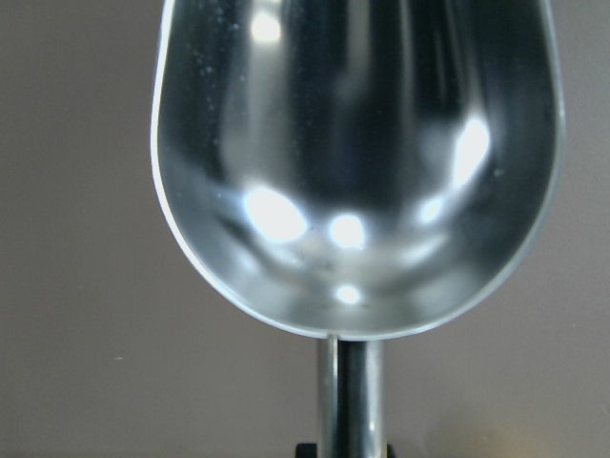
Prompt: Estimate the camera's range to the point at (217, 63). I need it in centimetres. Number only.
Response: 15.1

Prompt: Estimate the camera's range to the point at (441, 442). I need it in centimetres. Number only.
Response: 32.7

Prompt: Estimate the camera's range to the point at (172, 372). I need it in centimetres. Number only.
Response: 33.5

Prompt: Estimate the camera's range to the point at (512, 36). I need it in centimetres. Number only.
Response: 15.4

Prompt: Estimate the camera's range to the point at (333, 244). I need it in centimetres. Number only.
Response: 15.6

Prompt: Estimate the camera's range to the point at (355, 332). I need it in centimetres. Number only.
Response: 13.7

